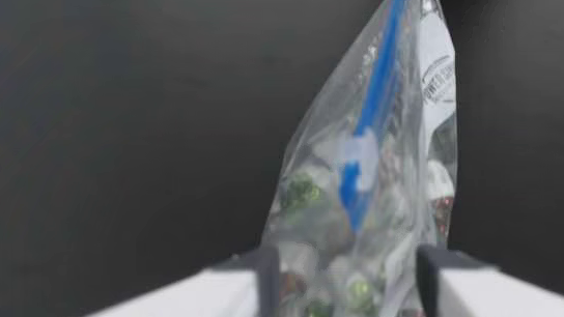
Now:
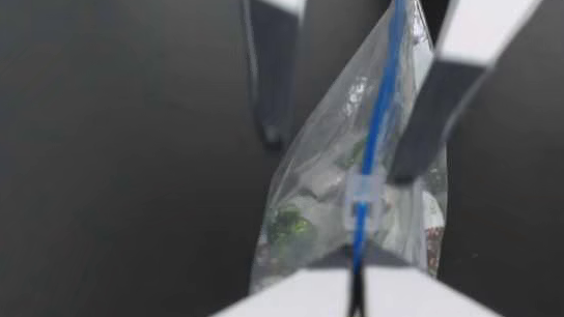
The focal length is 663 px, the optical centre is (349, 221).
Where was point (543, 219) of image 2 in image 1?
[551, 191]
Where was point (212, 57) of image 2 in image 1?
[223, 28]
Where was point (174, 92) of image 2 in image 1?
[187, 62]
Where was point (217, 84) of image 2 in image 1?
[229, 54]
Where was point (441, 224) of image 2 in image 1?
[451, 193]
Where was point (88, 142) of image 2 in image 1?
[102, 109]
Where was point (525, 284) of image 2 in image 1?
[532, 254]
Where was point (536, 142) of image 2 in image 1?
[545, 116]
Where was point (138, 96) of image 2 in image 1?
[151, 65]
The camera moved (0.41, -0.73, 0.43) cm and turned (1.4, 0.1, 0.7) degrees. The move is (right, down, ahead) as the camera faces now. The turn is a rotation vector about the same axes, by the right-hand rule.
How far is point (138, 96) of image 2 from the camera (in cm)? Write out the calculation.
Match in image 1: (151, 65)
Lens distortion: small
With the camera's turn undone = (151, 65) rotated by (-1.4, -0.1, -0.7) degrees = (149, 84)
Disparity in y = 84 − 96 = -12 px
Pixels from centre = 84 − 221 = -137 px
Depth = (focal length × move down − pixels from centre × move ahead) ÷ disparity = (663 × (-0.73) − (-137) × 0.43) ÷ (-12) = (-483.99 − (-58.91)) ÷ (-12) = -425.08 ÷ (-12) = 35.4 cm
